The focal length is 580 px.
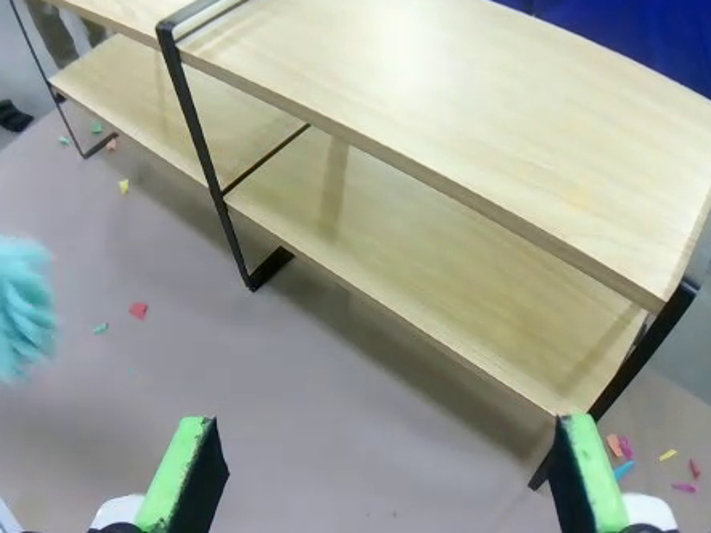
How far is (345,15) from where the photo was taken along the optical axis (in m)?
0.430

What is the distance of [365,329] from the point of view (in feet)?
2.153

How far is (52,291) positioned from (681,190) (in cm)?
73.4

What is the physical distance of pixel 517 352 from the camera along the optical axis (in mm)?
450

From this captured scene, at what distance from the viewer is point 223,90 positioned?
682mm

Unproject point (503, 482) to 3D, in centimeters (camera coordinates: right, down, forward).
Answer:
(14.8, 21.6, 54.2)

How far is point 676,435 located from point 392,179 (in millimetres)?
416

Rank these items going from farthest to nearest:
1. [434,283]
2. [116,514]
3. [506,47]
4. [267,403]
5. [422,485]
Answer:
[267,403]
[422,485]
[434,283]
[506,47]
[116,514]

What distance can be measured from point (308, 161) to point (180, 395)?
0.294m

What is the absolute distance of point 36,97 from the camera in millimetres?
2361

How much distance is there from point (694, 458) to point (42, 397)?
75.4 centimetres

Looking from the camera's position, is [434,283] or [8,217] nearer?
[434,283]

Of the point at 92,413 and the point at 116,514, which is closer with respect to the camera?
the point at 116,514

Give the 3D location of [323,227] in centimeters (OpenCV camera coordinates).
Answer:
(-3.0, -3.7, 53.8)

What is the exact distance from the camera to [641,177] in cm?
31.0

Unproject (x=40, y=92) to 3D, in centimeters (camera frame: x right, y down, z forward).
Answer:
(-148.1, -82.4, 237.8)

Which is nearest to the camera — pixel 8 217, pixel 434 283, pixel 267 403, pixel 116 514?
pixel 116 514

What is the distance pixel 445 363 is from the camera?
0.625 m

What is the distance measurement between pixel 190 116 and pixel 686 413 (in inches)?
23.54

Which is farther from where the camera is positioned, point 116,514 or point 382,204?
point 382,204

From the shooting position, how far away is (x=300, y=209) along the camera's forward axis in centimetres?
55.4

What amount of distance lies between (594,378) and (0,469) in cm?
64.3

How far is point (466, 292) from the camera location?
487 millimetres
